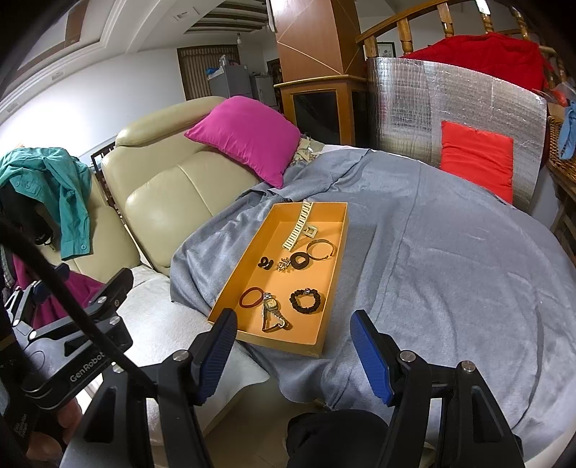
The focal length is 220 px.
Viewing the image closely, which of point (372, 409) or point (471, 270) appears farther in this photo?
point (471, 270)

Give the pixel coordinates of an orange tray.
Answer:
[338,244]

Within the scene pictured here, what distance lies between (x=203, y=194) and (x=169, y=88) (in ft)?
13.313

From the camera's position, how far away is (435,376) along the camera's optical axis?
0.224 ft

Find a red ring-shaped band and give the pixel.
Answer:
(251, 297)

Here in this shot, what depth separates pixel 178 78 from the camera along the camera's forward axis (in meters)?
2.795

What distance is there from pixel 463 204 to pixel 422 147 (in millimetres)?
545

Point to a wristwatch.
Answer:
[271,306]

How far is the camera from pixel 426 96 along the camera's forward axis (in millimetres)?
743

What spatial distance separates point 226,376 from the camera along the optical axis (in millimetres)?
390

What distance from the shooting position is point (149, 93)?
2527 millimetres

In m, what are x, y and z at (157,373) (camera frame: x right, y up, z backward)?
(-0.053, -0.047, -0.066)

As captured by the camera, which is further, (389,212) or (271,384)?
(389,212)

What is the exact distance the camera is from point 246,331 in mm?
387

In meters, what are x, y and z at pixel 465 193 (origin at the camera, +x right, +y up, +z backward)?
(0.668, 0.227, -0.632)

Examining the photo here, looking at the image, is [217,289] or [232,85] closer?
[217,289]

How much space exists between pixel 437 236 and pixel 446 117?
79.8cm

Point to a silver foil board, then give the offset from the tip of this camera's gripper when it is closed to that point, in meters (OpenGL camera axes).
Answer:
(450, 118), offset (0.794, 0.707, -0.607)

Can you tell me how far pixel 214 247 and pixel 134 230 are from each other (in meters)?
0.307

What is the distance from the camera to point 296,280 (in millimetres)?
446

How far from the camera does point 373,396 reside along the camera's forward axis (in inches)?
11.12

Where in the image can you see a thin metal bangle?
(320, 248)

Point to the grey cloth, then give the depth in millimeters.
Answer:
[450,259], 413 millimeters
